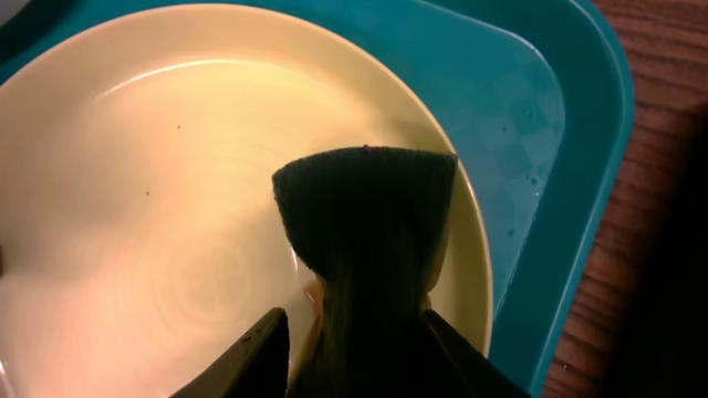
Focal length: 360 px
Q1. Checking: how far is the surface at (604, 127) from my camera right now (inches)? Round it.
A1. roughly 5 in

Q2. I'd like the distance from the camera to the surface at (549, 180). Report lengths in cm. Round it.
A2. roughly 13 cm

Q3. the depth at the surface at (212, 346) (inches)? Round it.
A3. roughly 5 in

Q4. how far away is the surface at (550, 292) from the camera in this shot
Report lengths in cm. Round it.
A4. roughly 12 cm

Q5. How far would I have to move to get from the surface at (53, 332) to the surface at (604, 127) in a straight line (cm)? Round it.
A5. roughly 21 cm

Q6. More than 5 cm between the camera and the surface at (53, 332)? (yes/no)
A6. yes

